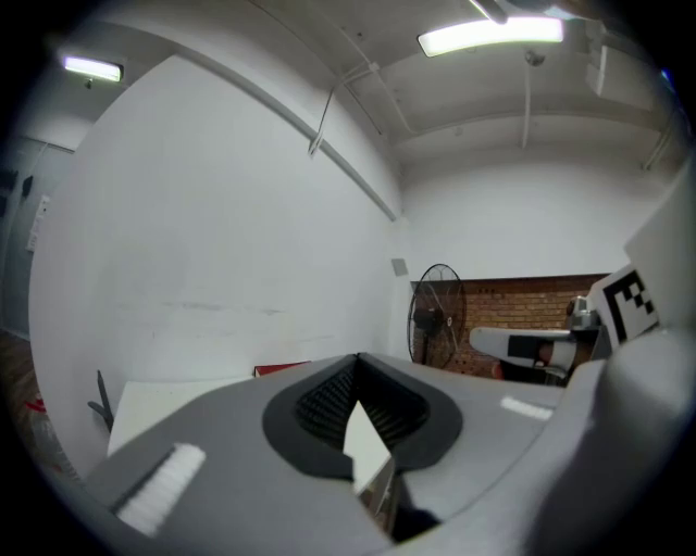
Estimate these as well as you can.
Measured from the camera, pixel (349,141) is 113 cm away.
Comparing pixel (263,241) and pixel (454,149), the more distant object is pixel (454,149).
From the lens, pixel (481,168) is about 140 cm away.
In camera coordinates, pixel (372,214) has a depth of 149 cm.
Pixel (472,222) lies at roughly 144 cm from the camera.
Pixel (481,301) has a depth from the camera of 153 cm.
